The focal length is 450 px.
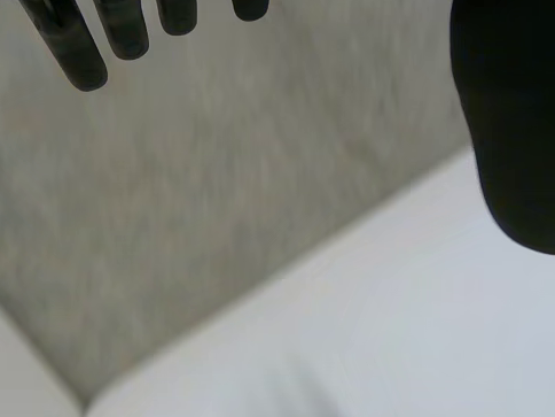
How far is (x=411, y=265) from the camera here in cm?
56.8

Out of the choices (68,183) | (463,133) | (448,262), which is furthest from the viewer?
(463,133)

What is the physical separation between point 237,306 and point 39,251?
31.2cm

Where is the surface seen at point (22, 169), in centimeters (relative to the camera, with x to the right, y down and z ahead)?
(-36.4, -5.6, 62.7)

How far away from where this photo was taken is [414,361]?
1.400 feet

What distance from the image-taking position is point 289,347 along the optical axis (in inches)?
21.67

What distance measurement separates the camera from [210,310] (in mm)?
737

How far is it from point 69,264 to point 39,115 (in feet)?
0.729

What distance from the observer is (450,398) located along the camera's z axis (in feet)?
1.219

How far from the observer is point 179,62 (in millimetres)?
655

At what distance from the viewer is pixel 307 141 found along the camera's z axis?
72.8 cm

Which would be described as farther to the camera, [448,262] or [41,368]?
[41,368]

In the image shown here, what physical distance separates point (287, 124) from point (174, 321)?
36.2 centimetres

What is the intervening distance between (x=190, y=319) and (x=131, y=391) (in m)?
0.134

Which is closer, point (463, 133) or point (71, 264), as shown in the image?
point (71, 264)

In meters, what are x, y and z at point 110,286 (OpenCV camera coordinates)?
(-0.257, 0.120, 0.689)

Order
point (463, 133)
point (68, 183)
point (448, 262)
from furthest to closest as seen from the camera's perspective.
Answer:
point (463, 133) > point (68, 183) > point (448, 262)

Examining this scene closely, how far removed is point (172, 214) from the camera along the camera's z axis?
693 millimetres

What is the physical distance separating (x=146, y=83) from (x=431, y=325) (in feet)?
1.631

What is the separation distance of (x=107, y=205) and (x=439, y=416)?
1.694ft

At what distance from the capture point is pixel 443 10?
74.7 centimetres

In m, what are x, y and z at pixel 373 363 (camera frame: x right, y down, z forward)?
(0.094, 0.153, 0.452)

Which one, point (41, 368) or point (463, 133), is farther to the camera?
point (463, 133)
